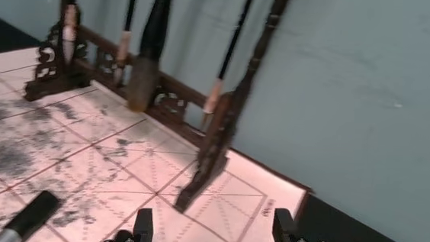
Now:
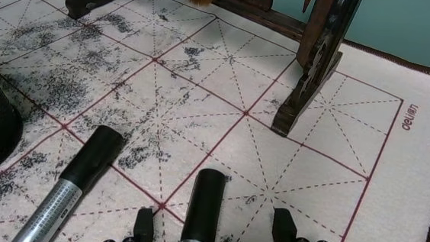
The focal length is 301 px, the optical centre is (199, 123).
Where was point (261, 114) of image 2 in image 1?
[168, 196]
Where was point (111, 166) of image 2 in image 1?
[45, 224]
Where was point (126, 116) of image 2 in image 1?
[63, 185]
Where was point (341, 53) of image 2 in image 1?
[228, 158]
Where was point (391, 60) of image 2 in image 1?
[262, 167]
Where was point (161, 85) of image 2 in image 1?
[95, 165]
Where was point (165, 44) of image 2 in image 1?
[103, 134]
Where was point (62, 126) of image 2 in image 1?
[7, 188]
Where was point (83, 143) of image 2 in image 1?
[25, 203]
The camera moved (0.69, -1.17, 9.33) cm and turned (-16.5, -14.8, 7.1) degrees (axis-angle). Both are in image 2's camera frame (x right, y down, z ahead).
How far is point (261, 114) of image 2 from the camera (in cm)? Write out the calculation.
In image 1: (168, 196)
Lens distortion: small
With the camera's turn undone = (168, 196) rotated by (16.5, 14.8, -7.1) degrees = (250, 106)
Parallax in x = 250 - 261 = -11 px
Pixels from centre = 250 - 199 = 51 px
Depth = (focal length × move right - pixels from centre × move ahead) / parallax = (301 × 0.69 - 51 × 9.33) / (-11) = (207.69 - 475.83) / (-11) = -268.14 / (-11) = 24.4 cm
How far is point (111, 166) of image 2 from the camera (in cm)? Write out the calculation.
In image 1: (45, 224)
Lens distortion: small
With the camera's turn undone = (45, 224) rotated by (16.5, 14.8, -7.1) degrees = (146, 140)
Parallax in x = 146 - 111 = 35 px
Pixels from centre = 146 - 199 = -53 px
Depth = (focal length × move right - pixels from centre × move ahead) / parallax = (301 × 0.69 - (-53) × 9.33) / 35 = (207.69 - (-494.49)) / 35 = 702.18 / 35 = 20.1 cm
